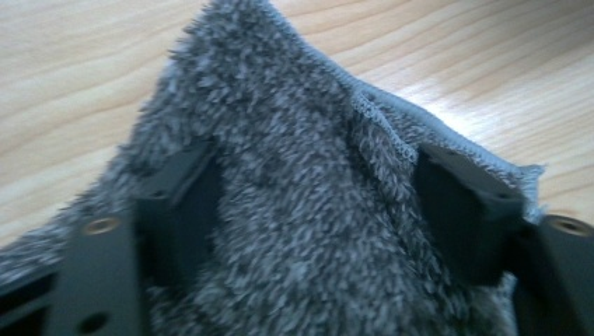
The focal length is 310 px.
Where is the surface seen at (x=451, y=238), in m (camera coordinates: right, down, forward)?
(0.040, 0.018, 0.078)

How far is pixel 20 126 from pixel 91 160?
3.4 cm

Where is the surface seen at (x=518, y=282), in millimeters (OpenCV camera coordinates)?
(46, 24, 63)

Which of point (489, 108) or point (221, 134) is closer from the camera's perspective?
point (221, 134)

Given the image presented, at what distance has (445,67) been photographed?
13.4 cm

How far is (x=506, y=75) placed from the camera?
0.134 metres

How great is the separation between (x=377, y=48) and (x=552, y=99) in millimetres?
78

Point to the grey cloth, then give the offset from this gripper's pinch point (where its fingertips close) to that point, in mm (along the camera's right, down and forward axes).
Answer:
[294,210], offset (-5, 17, -17)

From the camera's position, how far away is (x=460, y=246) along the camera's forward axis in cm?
7.4

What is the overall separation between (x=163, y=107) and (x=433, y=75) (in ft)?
0.364

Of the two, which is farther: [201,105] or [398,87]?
[398,87]

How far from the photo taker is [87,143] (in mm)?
116

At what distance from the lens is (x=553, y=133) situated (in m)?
0.123

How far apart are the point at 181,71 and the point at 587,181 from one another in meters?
0.156

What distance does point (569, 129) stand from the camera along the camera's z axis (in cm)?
12.4

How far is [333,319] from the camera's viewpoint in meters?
0.079

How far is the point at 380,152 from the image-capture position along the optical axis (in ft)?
0.321

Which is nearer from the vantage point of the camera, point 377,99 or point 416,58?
point 377,99
